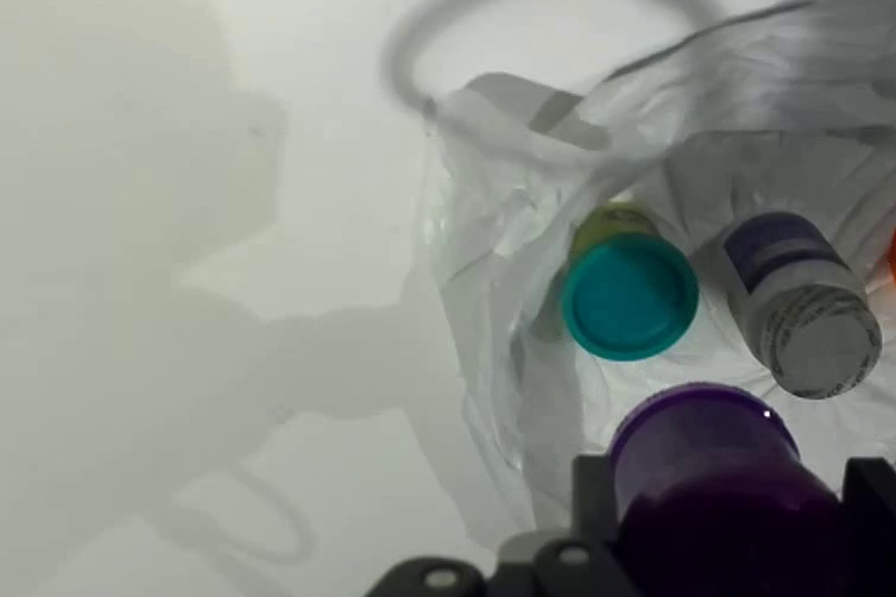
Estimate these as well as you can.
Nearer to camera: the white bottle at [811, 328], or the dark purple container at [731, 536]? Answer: The dark purple container
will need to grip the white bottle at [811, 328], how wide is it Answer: 4.4 centimetres
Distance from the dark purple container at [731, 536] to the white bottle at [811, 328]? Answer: 16.7 centimetres
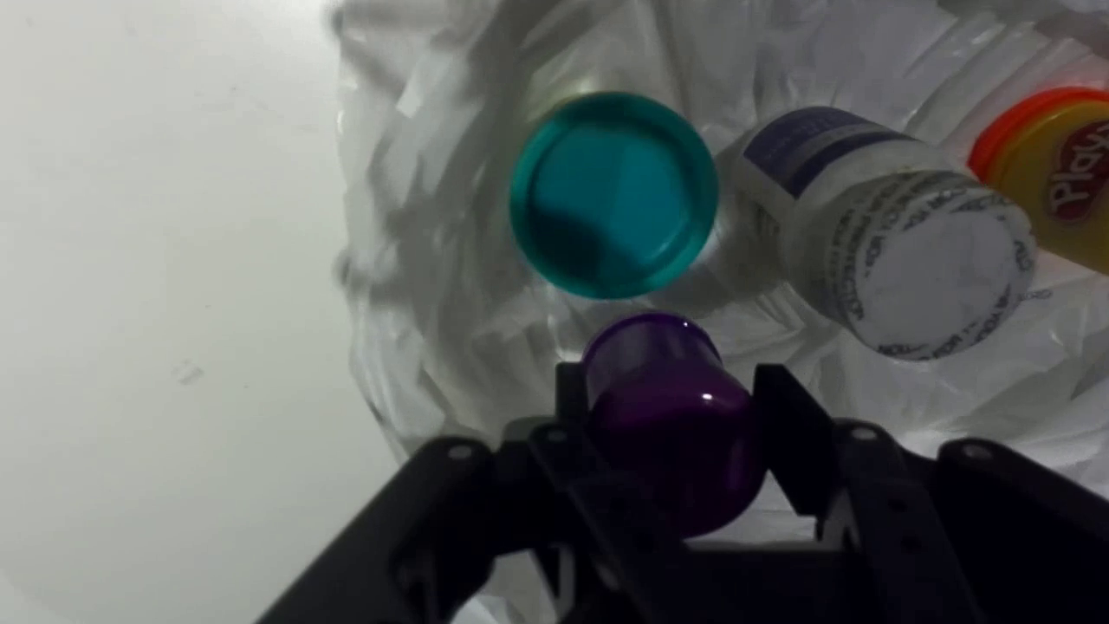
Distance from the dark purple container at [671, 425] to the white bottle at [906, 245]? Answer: 6.1 centimetres
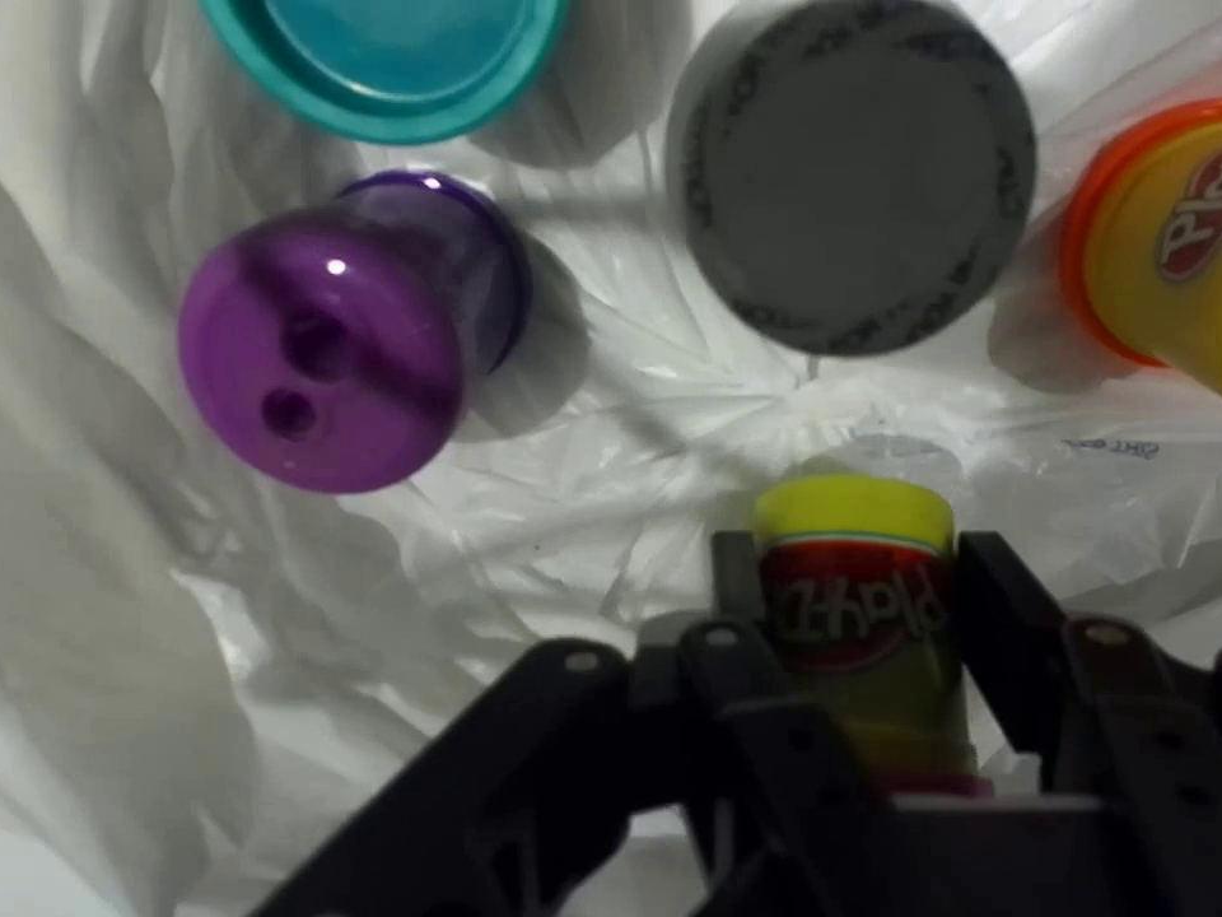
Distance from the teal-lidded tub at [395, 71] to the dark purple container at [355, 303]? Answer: 3.3 centimetres
